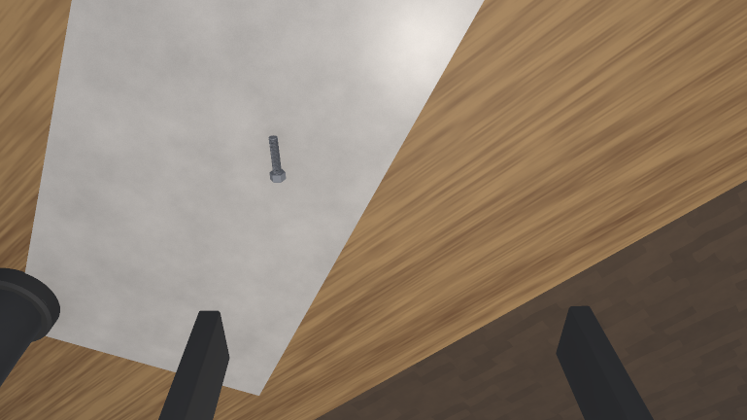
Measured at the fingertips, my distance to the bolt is 30.8 centimetres.
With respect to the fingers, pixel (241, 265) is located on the left.
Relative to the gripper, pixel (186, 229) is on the left.
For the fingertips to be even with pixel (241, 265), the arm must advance 29.0 centimetres.
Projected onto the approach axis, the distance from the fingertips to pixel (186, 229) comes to 29.1 centimetres.
